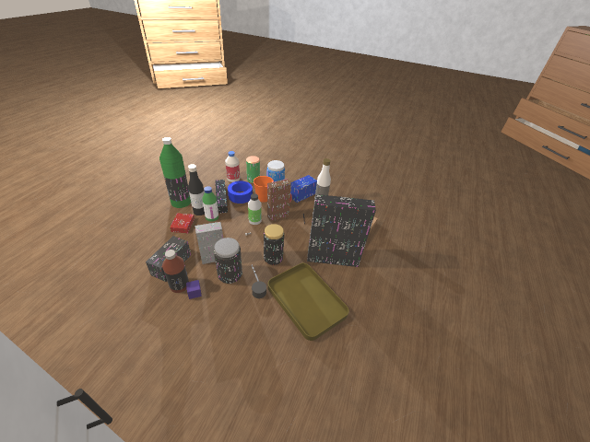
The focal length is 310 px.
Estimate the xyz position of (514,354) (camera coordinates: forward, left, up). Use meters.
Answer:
(0.965, -0.685, -0.415)

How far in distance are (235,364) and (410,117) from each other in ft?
6.954

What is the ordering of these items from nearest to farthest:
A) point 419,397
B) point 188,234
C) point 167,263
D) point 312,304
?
point 419,397 → point 167,263 → point 312,304 → point 188,234

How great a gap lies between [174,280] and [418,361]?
0.799 m

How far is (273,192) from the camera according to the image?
1250 millimetres

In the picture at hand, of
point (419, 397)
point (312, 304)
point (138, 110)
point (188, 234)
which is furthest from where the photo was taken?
point (138, 110)

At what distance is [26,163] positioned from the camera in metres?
1.556

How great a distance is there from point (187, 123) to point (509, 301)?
193.9 cm

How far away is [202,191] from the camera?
1283mm

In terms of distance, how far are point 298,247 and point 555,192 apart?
1.473m

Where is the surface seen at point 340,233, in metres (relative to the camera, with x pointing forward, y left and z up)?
(1.079, -0.159, -0.043)

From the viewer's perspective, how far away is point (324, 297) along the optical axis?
107.1 centimetres

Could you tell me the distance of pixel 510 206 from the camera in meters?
1.546

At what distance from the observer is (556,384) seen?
2.962 feet

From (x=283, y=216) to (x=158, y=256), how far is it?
0.535 m

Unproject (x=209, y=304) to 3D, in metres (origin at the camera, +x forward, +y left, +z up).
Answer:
(1.027, 0.283, -0.277)

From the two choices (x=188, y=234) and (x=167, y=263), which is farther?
(x=188, y=234)

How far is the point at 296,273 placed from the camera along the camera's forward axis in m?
1.144

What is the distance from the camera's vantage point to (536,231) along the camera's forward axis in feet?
4.642

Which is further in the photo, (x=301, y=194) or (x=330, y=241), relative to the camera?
(x=301, y=194)

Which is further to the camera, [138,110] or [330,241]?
[138,110]

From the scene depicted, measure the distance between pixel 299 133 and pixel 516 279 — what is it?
4.568 feet

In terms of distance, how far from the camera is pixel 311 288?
1.096 m
